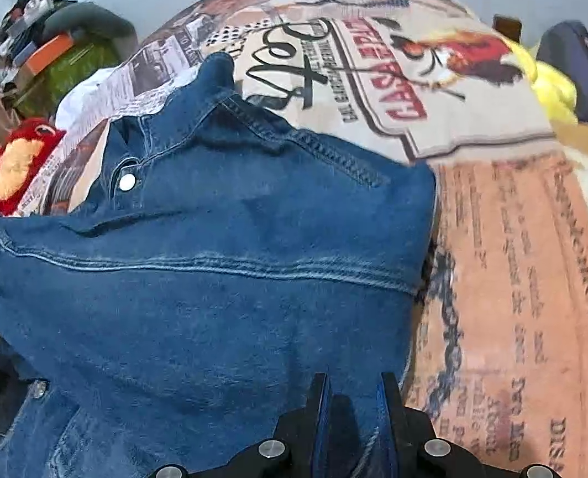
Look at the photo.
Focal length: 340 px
Has the surface at (114, 457) got more than 20 cm of space between it and the camera?
No
Say the depth of the surface at (311, 285). Answer in a sentence.
Along the camera's viewing axis, the surface at (311, 285) is 16.4 cm out.
How far does the surface at (168, 431) lie from the point of view of this shot? Answer in a sentence.
The camera is separated from the surface at (168, 431) by 13.1 cm.
Range to the surface at (279, 30)? Answer in a sentence.
The surface at (279, 30) appears at a camera distance of 38.4 cm.
Tell me if the surface at (179, 404) is nearer to the camera than 10 cm.
No
Let me know the depth of the surface at (584, 319). Answer in a sentence.
Relative to the camera, the surface at (584, 319) sits at a depth of 13.7 cm.
Find the depth of the surface at (111, 136). Answer in a sentence.
The estimated depth of the surface at (111, 136) from the camera is 34.4 cm.
